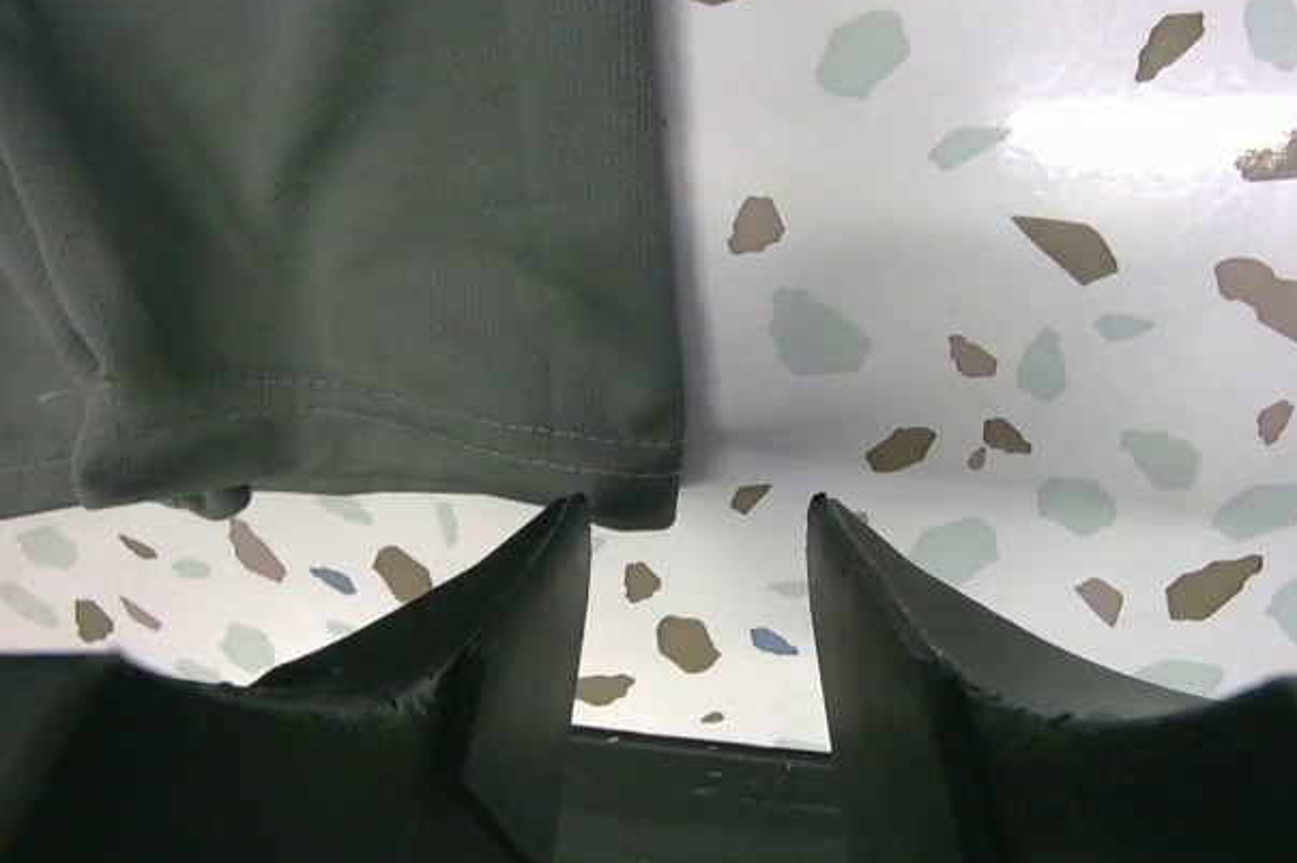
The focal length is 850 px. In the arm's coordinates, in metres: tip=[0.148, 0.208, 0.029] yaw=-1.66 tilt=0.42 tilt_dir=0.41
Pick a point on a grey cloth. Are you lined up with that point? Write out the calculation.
Grey cloth: pixel (336, 196)
Going straight down, the gripper lands at: (721, 454)
Error right in the picture ≈ -0.070 m
Error up in the picture ≈ 0.050 m
Picture right, in the arm's axes = (cos(yaw), sin(yaw)) = (cos(-1.66), sin(-1.66)) = (-0.089, -0.996)
Picture up, in the arm's axes = (-sin(yaw), cos(yaw)) = (0.996, -0.089)
Move = error right × picture right + error up × picture up = -0.070 × (-0.089, -0.996) + 0.050 × (0.996, -0.089) = (0.056, 0.065) m
New position = tip + move = (0.148, 0.208) + (0.056, 0.065) = (0.204, 0.273) m
Distance to move = √(0.056² + 0.065²) = 0.086 m
Lined up (within 0.02 m)? 0.086 ≥ 0.02, so no
